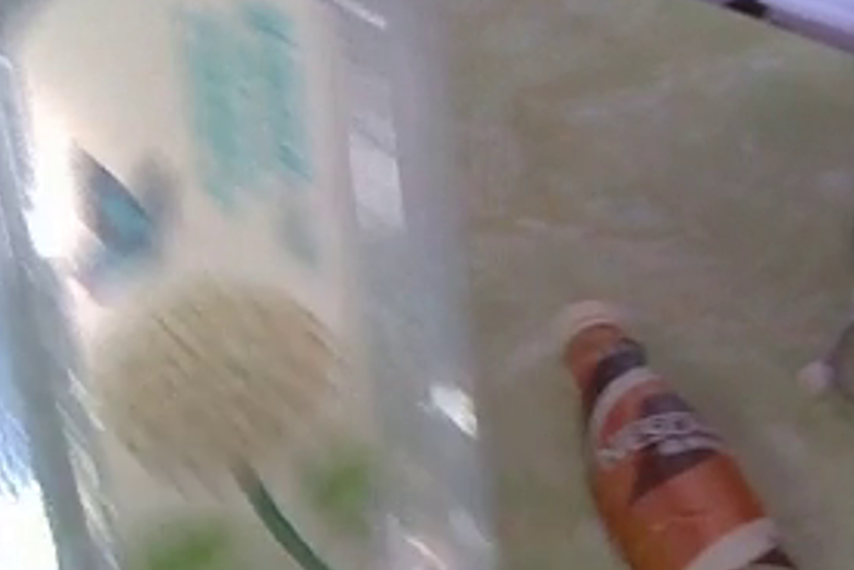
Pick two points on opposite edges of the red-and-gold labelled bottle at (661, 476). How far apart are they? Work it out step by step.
True span ≈ 5.2 cm
Opposite edges: (599, 506), (725, 447)
Apparent span = √((725 - 599)² + (506 - 447)²) = 139 px
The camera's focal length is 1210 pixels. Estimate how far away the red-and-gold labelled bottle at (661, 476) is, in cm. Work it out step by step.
Depth = focal length · true span / apparent span = 1210 · 5.2 / 139 = 45.3 cm
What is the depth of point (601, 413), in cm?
48.0
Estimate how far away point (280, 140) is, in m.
0.126
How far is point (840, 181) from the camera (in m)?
0.592
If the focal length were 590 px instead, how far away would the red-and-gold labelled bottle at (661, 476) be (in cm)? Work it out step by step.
Depth = focal length · true span / apparent span = 590 · 5.2 / 139 = 22.1 cm
